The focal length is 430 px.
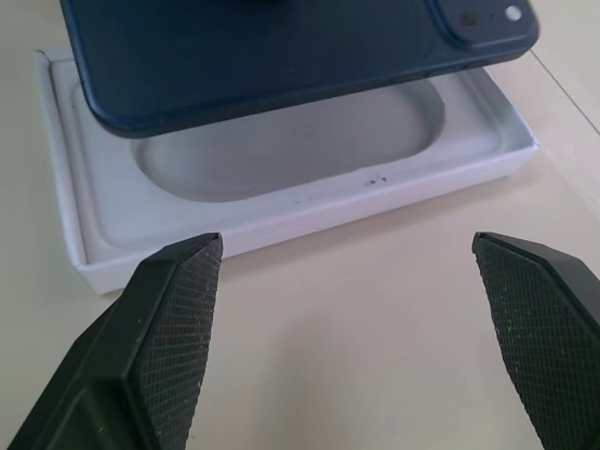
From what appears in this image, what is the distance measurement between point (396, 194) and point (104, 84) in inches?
4.34

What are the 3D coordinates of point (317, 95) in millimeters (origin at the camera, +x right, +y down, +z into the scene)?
(6, -41, 133)

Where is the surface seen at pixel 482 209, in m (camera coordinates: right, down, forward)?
(0.078, -0.007, 0.179)

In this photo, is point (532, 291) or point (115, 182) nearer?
point (532, 291)

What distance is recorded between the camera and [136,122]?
12.1 cm

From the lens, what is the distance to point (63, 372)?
0.195 feet

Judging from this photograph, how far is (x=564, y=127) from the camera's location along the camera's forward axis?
20.9cm

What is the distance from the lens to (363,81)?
0.136 metres

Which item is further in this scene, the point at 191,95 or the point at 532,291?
the point at 191,95

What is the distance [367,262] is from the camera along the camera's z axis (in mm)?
161

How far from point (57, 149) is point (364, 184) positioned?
0.397 feet

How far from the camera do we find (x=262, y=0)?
0.430 feet

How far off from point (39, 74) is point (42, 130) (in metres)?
0.030

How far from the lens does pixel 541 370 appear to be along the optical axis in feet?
0.237

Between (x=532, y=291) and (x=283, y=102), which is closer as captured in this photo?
(x=532, y=291)

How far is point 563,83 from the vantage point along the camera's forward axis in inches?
8.86

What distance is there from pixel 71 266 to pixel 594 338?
14.6 cm
